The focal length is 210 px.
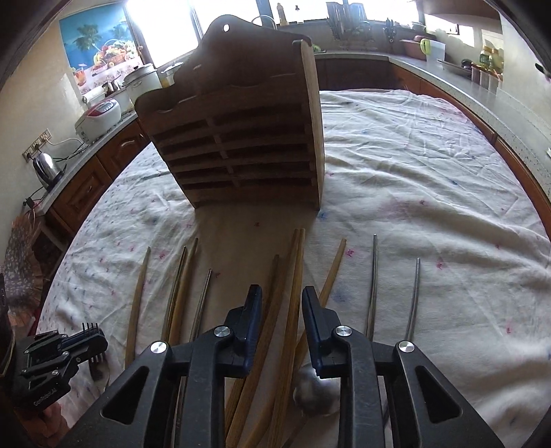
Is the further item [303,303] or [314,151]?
[314,151]

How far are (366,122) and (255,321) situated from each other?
306mm

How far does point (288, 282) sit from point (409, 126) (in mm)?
293

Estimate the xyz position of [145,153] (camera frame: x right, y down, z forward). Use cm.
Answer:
(-26.7, -16.3, 33.6)

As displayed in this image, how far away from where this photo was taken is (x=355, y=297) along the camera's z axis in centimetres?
12.5

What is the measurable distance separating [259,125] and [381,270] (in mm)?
127

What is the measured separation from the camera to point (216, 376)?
0.056 m

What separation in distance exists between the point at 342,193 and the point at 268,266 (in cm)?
9.3

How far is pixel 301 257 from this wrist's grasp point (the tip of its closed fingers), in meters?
0.033

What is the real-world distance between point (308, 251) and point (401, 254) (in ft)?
0.228

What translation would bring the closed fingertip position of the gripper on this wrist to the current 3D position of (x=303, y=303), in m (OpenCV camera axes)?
(0.011, -0.002, -0.024)

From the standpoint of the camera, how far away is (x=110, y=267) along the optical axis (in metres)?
0.192

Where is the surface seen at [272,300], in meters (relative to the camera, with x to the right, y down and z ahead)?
(-0.005, 0.042, 0.135)

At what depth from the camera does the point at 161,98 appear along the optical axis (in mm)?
130

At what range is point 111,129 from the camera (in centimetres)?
77.2

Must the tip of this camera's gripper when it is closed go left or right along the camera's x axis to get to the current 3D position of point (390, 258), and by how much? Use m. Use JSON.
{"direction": "right", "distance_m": 0.077}

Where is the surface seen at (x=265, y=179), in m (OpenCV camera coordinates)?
(-0.011, -0.045, 0.165)

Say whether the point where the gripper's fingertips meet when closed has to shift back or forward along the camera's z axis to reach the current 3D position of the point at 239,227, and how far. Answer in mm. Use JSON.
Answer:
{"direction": "forward", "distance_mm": 53}

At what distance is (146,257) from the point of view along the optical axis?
184mm

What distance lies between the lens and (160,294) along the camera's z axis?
15.3 centimetres

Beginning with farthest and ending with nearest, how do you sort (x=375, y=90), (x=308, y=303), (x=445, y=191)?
(x=375, y=90)
(x=445, y=191)
(x=308, y=303)

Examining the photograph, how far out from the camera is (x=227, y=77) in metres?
0.107

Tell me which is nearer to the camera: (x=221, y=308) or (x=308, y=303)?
(x=308, y=303)

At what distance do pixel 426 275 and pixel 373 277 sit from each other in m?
0.041

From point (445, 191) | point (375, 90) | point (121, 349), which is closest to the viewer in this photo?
point (121, 349)

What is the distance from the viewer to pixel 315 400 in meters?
0.090
